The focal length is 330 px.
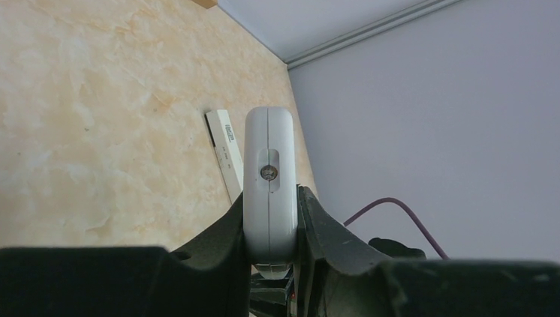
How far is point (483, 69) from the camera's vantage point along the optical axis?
2.570ft

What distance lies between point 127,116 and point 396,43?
2.502 feet

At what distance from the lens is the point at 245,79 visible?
2.148 feet

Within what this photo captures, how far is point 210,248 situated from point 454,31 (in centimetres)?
93.6

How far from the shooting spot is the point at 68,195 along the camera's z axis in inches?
10.54

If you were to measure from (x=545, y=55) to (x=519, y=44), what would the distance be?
0.190 feet

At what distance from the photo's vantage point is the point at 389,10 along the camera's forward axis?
852mm

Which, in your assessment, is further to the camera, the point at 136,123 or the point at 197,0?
the point at 197,0

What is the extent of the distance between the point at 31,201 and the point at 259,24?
0.65 m

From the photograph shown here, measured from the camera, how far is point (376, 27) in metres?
0.88

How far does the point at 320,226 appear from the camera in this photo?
0.327ft

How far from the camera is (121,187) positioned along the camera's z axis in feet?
1.04

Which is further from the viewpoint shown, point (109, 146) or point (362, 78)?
point (362, 78)

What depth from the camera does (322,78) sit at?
95.4cm

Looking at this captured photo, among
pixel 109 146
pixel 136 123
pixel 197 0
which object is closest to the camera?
pixel 109 146

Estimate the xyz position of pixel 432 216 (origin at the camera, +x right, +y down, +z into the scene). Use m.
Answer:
(0.377, 0.145, 0.806)

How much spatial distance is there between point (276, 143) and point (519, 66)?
2.893 ft

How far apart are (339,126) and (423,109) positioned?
0.22m

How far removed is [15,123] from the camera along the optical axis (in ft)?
0.80

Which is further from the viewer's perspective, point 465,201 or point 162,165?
point 465,201

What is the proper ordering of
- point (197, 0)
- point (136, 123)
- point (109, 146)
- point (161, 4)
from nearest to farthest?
point (109, 146), point (136, 123), point (161, 4), point (197, 0)

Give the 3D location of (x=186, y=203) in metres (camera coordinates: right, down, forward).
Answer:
(-0.114, 0.055, 0.396)

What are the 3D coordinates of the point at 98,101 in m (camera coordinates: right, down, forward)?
(-0.181, -0.057, 0.319)
